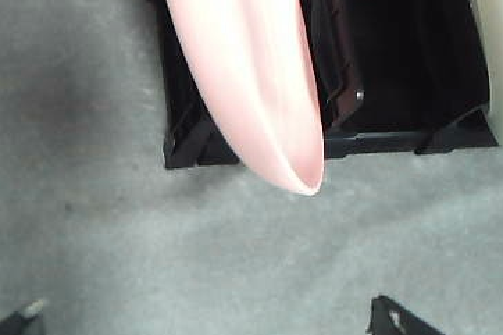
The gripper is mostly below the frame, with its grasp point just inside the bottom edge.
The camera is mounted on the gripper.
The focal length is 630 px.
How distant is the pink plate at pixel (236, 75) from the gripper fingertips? ~5 in.
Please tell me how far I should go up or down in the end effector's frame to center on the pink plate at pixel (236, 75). 1 in up.
